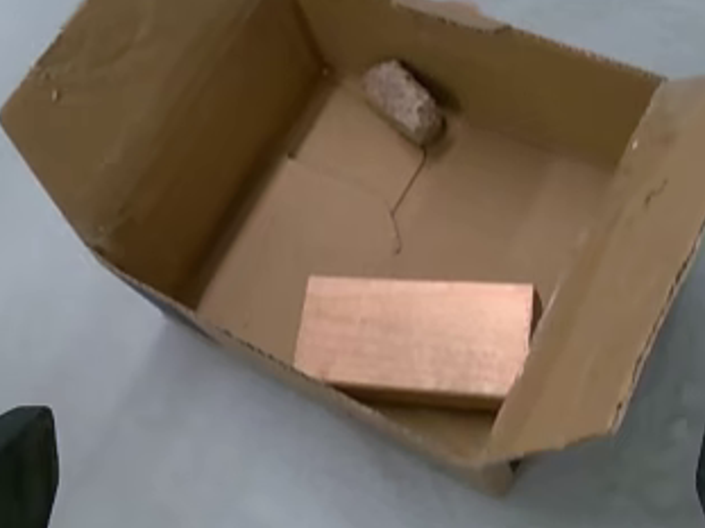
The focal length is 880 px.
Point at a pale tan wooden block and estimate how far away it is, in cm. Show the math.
Position in the image: (427, 341)
Endpoints: (412, 399), (416, 281)
Size in the image = √((416 − 412)² + (399 − 281)²) = 118 px
True size ≈ 6.4 cm
Distance = focal length × true size / size in the image = 880 × 6.4 / 118 = 47.7 cm
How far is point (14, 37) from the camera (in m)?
0.705
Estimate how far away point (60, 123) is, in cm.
44.5
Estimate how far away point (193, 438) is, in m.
0.528
